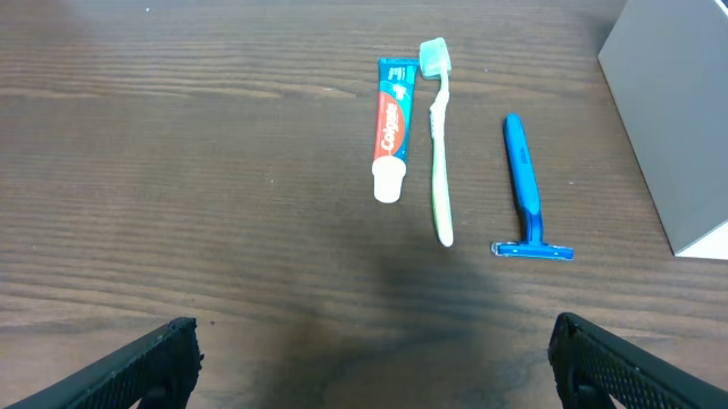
### How far off is the spot at pixel 686,68 from whoever took this picture (inches)?
around 8.1 inches

### For the log: distance between the spot at pixel 686,68 and the spot at pixel 59,306 (inches)?
around 15.0 inches

### Report the depth difference of the spot at pixel 437,58 with respect to the spot at pixel 59,306. (Unit: inches)
around 3.5 inches

### How much depth separates the spot at pixel 27,241 from the spot at pixel 272,24 (inches)?
around 5.0 inches

### camera to the spot at pixel 637,184 distance pls
(Unit: inches)
around 9.4 inches

### Give me the range from the camera to the spot at pixel 534,163. (Unit: inches)
around 10.0 inches

### What is the Euclidean distance between the spot at pixel 437,58 and the spot at pixel 534,163 (inches)?
around 4.6 inches

